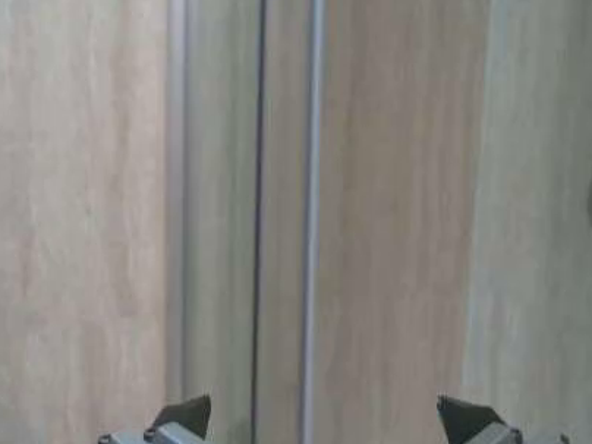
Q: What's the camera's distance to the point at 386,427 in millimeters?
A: 1266
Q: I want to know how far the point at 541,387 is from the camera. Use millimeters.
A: 1155
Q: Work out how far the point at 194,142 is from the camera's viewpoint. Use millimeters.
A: 953
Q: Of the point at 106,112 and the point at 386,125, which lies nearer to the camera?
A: point at 106,112
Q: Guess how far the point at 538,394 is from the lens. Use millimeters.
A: 1159
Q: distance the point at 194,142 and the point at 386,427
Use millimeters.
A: 758
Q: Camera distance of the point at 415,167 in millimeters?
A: 1234
